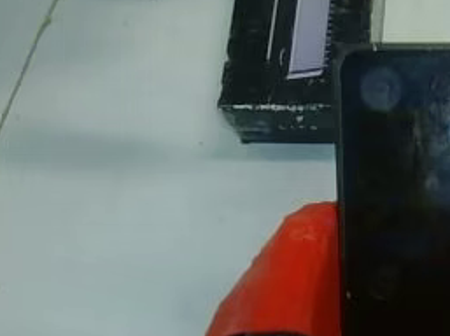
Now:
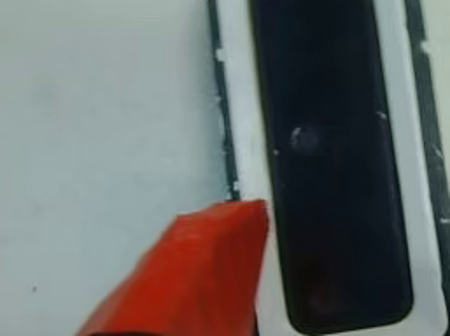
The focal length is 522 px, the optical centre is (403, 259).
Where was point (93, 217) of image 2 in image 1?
out of view
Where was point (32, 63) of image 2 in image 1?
[177, 289]
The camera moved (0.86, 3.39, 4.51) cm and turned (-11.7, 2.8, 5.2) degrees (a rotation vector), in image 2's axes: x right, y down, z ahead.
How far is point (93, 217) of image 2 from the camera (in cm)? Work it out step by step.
Same point in image 1: out of view, so can't triangulate
Depth ≈ 13.9 cm
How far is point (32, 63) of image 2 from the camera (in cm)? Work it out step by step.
Same point in image 1: (177, 289)
Lens distortion: small
With the camera's turn undone = (177, 289) rotated by (11.7, -2.8, -5.2) degrees = (144, 204)
Shift in y = 204 - 63 = 141 px
Pixels from centre = 204 - 259 = -55 px
Depth = (focal length × move down - pixels from centre × move ahead) / shift = (522 × 3.39 - (-55) × 4.51) / 141 = (1769.58 - (-248.05)) / 141 = 2017.63 / 141 = 14.3 cm
